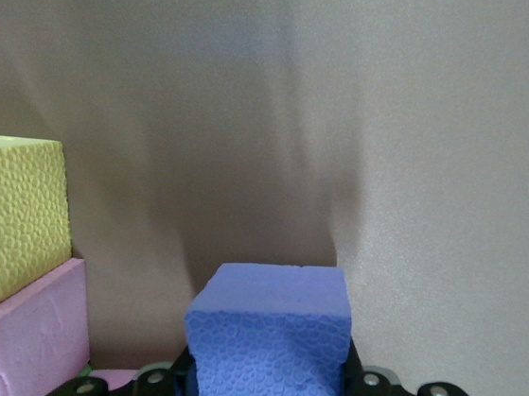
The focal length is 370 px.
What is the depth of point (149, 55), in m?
0.16
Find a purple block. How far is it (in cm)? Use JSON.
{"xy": [271, 352], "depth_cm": 12.9}
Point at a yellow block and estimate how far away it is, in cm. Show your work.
Position in the image: (25, 215)
Edge pixels: (32, 139), (32, 282)
Span in the image = 282 - 139 = 143 px
Real span ≈ 6.2 cm
Distance from the camera = focal length × real span / span in the image = 370 × 6.2 / 143 = 16.0 cm
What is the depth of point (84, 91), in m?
0.16
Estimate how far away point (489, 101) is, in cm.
16.3
